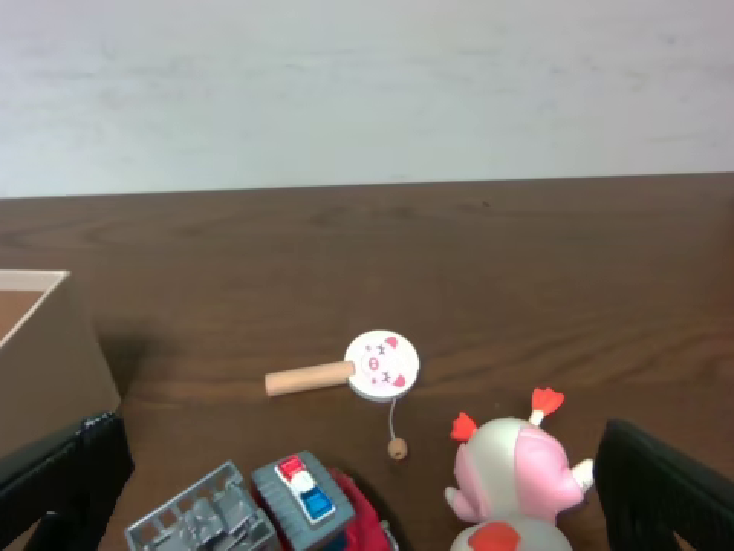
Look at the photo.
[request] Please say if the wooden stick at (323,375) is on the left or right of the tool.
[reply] Left!
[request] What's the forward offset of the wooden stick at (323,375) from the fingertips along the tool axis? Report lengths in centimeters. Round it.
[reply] 20 cm along the approach axis.
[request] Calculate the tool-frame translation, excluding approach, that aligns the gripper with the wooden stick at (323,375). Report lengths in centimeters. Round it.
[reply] Go 2 cm left and 12 cm down.
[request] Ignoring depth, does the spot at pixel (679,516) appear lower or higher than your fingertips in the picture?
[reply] In the picture, the spot at pixel (679,516) appears lower than the fingertips.
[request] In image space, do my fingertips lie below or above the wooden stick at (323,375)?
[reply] In the 2D image, the fingertips are below the wooden stick at (323,375).
